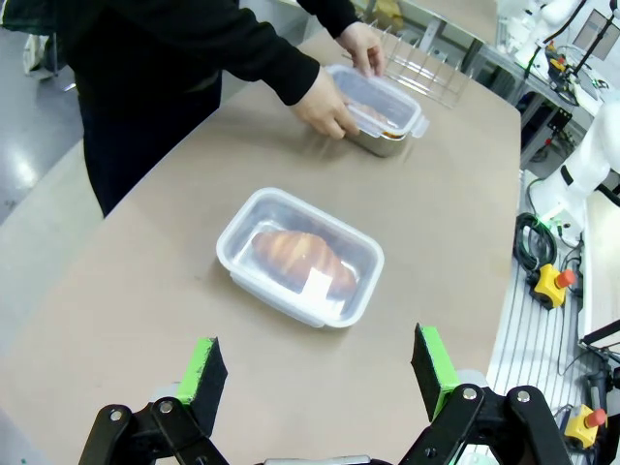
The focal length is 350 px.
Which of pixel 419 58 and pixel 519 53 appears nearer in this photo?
pixel 419 58

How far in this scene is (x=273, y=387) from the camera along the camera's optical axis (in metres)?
0.393

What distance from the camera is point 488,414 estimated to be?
8.9 centimetres

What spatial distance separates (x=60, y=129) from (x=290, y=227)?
1.758 m

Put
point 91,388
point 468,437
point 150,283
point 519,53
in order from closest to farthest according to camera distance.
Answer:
point 468,437 → point 91,388 → point 150,283 → point 519,53

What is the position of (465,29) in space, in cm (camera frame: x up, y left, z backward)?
(83.4, -62.1, -114.3)

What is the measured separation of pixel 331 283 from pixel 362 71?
0.417 m

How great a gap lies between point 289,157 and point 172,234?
231 millimetres

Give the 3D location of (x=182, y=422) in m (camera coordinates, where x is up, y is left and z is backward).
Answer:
(-0.052, 0.036, -0.085)

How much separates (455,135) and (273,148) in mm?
416

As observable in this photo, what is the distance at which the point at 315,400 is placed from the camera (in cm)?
39.5

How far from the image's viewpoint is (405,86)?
2.505 feet

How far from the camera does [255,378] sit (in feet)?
1.294

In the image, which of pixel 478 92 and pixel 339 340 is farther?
pixel 478 92

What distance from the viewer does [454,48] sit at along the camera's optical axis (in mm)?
2418

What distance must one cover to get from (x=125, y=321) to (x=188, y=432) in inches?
14.57

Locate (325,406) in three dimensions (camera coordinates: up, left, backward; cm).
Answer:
(-20.4, -1.8, -39.4)

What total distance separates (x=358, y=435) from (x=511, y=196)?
0.568 m

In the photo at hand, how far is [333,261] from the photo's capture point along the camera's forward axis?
1.508 feet

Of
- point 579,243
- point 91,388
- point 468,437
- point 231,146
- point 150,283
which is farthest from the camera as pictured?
point 579,243

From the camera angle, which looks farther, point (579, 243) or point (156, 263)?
point (579, 243)

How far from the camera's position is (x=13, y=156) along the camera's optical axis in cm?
135.9

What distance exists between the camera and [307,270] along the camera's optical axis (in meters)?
0.444
